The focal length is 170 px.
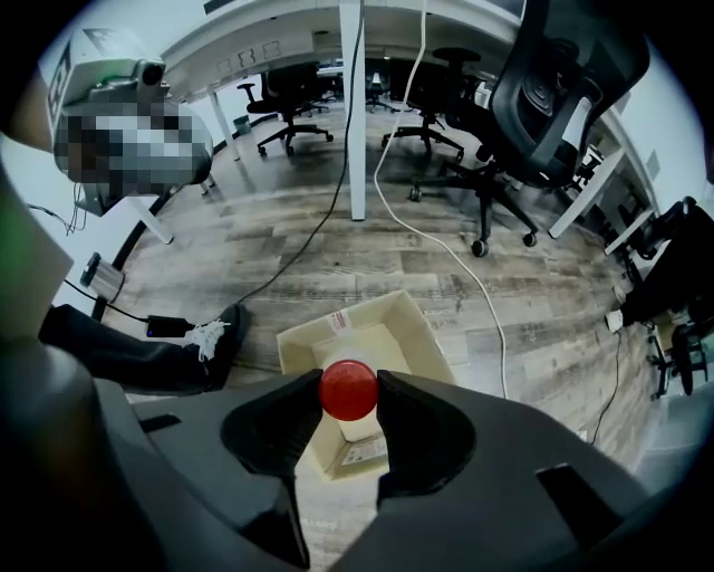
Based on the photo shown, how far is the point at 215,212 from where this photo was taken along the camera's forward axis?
30.85 inches

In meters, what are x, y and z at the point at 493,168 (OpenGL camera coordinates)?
(0.606, 0.513, -0.517)

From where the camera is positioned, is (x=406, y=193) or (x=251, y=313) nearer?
(x=251, y=313)

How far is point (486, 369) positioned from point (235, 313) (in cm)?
74.6

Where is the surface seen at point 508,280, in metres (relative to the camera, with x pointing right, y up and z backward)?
(0.601, 0.022, -0.524)

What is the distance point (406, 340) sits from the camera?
396mm

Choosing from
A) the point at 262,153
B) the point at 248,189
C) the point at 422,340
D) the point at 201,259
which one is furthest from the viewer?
the point at 262,153

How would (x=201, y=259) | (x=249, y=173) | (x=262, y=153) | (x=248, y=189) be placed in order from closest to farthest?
1. (x=201, y=259)
2. (x=248, y=189)
3. (x=249, y=173)
4. (x=262, y=153)

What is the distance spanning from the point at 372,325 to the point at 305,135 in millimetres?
1896

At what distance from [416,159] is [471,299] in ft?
3.45

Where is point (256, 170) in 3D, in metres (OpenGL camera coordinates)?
(-0.716, 0.853, -0.997)

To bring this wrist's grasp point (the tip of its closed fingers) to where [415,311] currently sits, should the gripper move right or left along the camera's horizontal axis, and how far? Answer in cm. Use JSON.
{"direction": "right", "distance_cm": 13.4}

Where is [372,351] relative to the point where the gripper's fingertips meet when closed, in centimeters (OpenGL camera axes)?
(5.6, -12.0, -32.7)

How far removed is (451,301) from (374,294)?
0.25 metres

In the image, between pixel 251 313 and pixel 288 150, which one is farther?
pixel 288 150

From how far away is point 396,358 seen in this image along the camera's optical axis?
422 mm

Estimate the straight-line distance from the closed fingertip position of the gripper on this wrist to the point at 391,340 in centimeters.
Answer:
36.7

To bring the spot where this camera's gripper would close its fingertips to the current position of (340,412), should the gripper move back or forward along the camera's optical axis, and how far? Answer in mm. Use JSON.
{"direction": "back", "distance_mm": 24}

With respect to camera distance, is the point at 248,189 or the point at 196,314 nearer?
the point at 196,314

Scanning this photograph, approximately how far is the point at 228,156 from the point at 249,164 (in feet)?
2.23

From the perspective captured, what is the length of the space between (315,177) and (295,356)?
95.7 cm

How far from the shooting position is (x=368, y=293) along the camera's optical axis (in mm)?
525

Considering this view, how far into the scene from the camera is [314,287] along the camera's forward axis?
54.0cm

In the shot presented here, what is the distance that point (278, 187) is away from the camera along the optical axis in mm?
843

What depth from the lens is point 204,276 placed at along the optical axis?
0.58m

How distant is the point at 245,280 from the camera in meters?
0.56

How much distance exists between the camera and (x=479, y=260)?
1.869 feet
